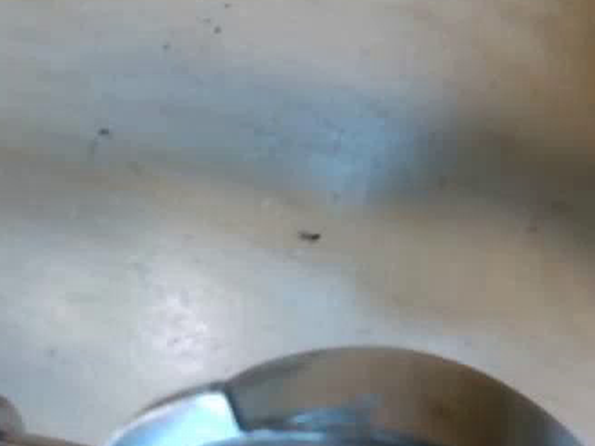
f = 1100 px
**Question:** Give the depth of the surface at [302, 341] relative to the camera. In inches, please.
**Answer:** Close to 10.0 in.

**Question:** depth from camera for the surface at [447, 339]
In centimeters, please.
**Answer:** 24.8 cm from the camera.

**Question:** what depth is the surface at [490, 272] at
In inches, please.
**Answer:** I'd say 9.7 in.

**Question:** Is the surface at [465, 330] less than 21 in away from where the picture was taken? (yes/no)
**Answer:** yes

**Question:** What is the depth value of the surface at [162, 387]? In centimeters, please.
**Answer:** Approximately 26.1 cm.

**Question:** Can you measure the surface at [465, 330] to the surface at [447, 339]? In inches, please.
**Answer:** ~0.2 in

